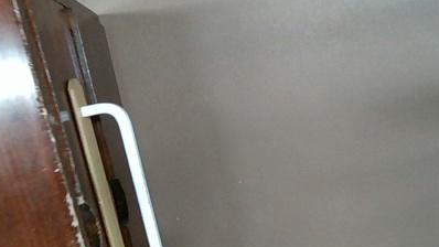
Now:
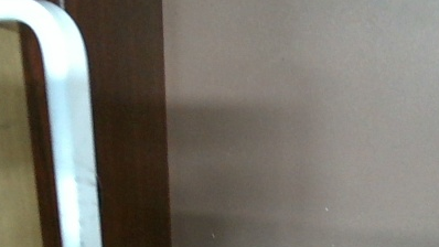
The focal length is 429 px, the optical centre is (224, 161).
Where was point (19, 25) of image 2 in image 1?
[90, 115]
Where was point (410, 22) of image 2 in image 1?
[254, 72]
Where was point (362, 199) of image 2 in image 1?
[255, 169]
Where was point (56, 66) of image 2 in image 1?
[126, 128]
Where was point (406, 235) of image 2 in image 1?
[283, 183]
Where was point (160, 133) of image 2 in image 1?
hidden
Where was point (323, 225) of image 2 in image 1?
[239, 190]
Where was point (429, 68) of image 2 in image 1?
[270, 93]
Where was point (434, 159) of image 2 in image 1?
[285, 138]
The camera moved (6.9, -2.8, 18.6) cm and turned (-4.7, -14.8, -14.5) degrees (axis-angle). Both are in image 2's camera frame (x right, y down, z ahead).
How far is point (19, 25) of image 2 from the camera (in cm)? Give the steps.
Match in image 1: (90, 115)
Lens distortion: small
Without the rotation = (90, 115) rotated by (4.7, 14.8, 14.5) degrees = (222, 64)
Parallax in x = 222 − 19 = 203 px
Pixels from centre = 222 − 224 = -2 px
Depth = (focal length × move right − pixels from centre × move ahead) / parallax = (429 × 6.9 − (-2) × 18.6) / 203 = (2960.1 − (-37.2)) / 203 = 2997.3 / 203 = 14.8 cm
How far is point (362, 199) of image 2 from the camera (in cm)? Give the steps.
Match in image 1: (255, 169)
Lens distortion: small
Without the rotation = (255, 169) rotated by (4.7, 14.8, 14.5) degrees = (371, 156)
Parallax in y = 156 − 199 = -43 px
Pixels from centre = 156 − 161 = -5 px
Depth = (focal length × move down − pixels from centre × move ahead) / parallax = (429 × (-2.8) − (-5) × 18.6) / (-43) = (-1201.2 − (-93)) / (-43) = -1108.2 / (-43) = 25.8 cm
